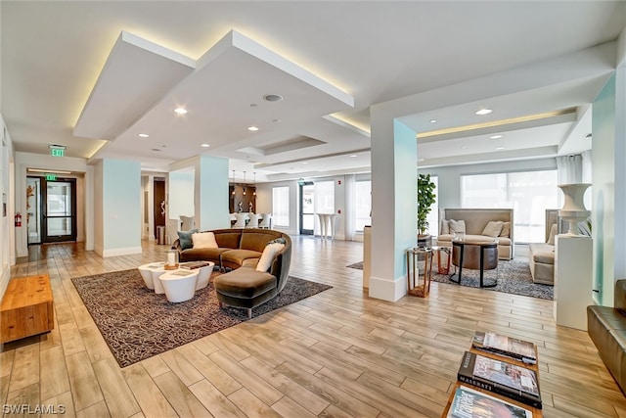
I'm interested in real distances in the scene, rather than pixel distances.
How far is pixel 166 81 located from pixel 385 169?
9.43ft

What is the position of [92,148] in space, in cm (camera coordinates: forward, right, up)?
(694, -557, 153)

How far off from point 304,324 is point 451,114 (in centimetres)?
331

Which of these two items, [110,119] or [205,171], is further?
[205,171]

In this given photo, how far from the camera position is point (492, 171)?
7.61 metres

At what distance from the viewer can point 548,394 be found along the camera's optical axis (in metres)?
2.00

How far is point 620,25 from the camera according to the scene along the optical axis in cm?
231

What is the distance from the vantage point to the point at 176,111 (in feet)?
12.2

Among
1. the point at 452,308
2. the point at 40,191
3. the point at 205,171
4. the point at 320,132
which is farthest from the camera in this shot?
the point at 40,191

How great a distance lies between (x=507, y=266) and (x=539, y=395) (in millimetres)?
5615

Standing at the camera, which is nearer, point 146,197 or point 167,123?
point 167,123

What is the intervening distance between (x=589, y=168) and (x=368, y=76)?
593 centimetres

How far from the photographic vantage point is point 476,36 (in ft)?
7.96

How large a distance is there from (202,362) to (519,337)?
3121mm

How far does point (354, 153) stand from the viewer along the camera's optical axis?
7.06m

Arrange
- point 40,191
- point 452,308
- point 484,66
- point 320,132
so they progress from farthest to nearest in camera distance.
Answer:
point 40,191 → point 320,132 → point 452,308 → point 484,66

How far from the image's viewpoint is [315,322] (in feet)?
10.5

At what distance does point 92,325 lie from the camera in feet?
10.3

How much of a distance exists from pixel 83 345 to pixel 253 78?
314 centimetres

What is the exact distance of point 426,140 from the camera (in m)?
5.77

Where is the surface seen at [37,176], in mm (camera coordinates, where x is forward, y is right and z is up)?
(9703, -9722, 1140)

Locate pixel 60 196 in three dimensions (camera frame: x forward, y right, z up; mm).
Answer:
(10234, -9417, 474)

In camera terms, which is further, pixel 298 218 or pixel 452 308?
pixel 298 218
